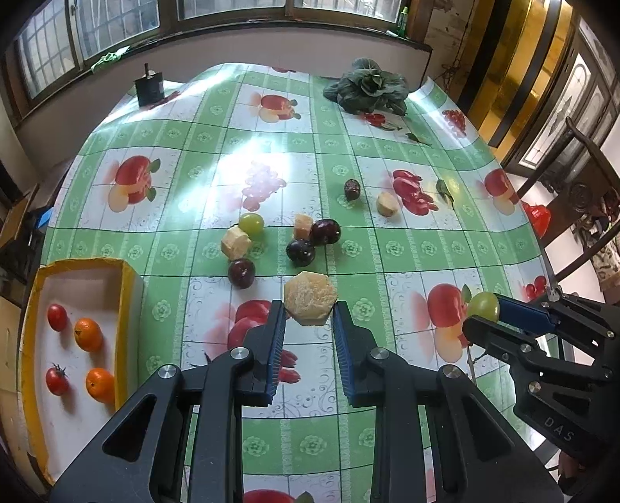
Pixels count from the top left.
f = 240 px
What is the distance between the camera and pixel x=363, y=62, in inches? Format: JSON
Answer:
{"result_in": 16.3}
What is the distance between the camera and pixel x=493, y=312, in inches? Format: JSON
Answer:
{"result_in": 4.7}
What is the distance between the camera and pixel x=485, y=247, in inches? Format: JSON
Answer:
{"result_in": 11.2}
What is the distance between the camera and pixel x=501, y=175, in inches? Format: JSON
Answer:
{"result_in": 12.6}
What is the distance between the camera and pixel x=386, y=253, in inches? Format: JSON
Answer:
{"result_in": 10.3}
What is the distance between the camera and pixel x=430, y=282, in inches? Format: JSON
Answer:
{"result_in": 9.8}
